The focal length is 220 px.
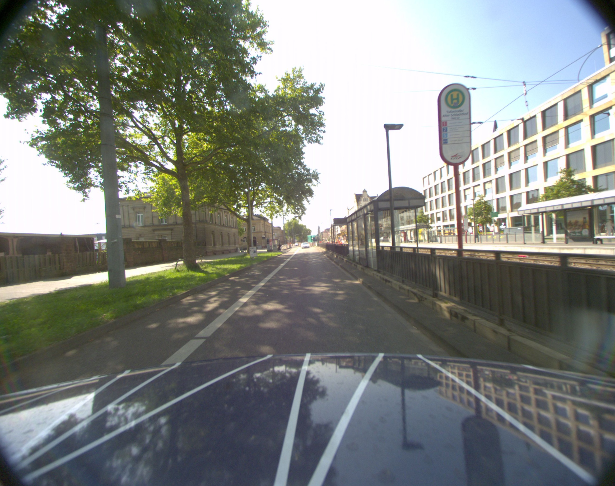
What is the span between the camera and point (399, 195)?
7510mm

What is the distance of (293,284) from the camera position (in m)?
8.46

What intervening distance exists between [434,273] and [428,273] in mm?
220

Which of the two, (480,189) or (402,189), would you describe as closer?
(402,189)

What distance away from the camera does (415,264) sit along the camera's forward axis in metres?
4.74

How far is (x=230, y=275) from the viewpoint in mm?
10720

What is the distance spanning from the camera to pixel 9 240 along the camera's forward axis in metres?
12.3

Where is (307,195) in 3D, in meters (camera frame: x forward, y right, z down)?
(22.46, -0.15, -5.22)

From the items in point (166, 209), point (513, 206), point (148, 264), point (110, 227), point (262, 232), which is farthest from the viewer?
point (262, 232)

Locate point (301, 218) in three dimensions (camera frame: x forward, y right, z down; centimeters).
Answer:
(3110, -98, -389)

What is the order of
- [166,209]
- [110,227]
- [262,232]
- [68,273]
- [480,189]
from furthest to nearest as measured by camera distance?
[262,232], [480,189], [166,209], [68,273], [110,227]

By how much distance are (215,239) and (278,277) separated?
30.2 metres

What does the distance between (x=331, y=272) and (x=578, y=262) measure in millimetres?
11230

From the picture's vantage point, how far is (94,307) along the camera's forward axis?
18.8 ft

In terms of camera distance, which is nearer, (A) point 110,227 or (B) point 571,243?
(A) point 110,227

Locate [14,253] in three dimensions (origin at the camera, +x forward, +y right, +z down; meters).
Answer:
(12.48, -17.01, 0.49)

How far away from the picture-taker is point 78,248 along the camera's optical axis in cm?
1596

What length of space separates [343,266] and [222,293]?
7184 millimetres

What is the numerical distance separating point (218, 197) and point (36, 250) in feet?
44.0

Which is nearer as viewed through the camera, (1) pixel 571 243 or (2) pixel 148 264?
(1) pixel 571 243

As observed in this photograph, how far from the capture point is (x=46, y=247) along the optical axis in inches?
553

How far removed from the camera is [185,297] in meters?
6.55

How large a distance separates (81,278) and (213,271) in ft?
28.2
